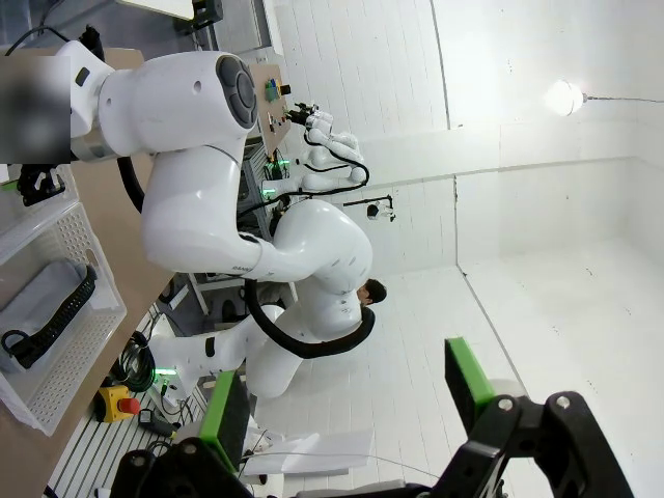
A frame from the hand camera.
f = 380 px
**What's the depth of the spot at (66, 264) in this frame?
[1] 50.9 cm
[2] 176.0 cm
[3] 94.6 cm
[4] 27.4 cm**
1

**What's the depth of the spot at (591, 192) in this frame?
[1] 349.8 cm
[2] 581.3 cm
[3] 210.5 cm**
1

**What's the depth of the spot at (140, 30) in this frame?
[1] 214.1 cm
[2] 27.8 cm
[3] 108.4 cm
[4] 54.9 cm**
1

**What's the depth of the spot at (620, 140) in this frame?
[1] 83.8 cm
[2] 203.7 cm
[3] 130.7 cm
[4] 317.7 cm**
4

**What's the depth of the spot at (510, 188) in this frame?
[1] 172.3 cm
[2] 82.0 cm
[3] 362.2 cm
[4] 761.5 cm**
3

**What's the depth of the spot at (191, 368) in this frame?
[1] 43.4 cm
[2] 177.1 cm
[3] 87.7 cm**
3

